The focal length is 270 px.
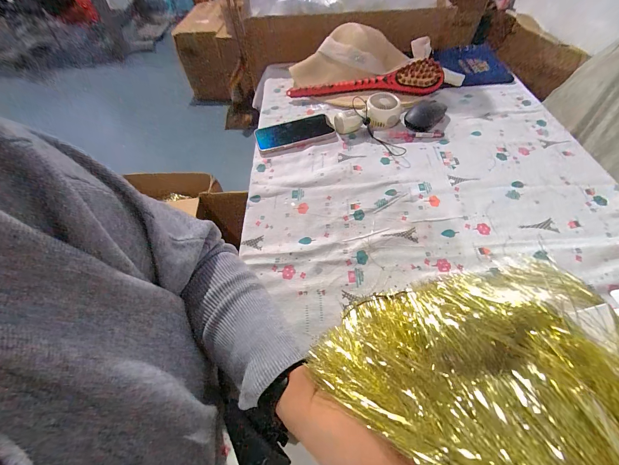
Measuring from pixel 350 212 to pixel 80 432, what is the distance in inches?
14.43

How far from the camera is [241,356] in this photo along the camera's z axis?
0.240 meters

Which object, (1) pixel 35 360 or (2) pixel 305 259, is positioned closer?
(1) pixel 35 360

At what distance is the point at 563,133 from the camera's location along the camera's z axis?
1.693 ft

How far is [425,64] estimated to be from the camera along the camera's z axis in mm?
578

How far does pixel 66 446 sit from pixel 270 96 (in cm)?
69.6

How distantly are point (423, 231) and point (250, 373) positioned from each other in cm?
30.7

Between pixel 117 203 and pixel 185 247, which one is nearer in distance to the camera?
pixel 117 203

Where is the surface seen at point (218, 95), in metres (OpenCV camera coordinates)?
(-0.853, -1.281, 2.519)

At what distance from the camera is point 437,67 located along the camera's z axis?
580 millimetres

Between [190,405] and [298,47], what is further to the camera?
[298,47]

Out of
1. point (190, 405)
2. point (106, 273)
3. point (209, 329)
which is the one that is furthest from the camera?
point (209, 329)

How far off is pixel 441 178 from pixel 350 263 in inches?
9.17

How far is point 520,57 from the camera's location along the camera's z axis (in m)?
1.127

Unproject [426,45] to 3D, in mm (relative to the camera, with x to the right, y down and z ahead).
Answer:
(270, -431, 623)

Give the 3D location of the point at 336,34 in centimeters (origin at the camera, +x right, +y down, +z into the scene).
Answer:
(6.4, -46.3, 63.1)

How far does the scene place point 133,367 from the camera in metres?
0.189

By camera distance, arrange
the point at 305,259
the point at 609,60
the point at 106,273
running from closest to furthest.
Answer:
the point at 106,273 < the point at 305,259 < the point at 609,60

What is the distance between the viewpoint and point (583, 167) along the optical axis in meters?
0.458

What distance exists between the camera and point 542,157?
480mm

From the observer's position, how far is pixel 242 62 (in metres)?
2.097

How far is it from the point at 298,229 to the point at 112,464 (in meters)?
0.307

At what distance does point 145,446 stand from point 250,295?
137mm
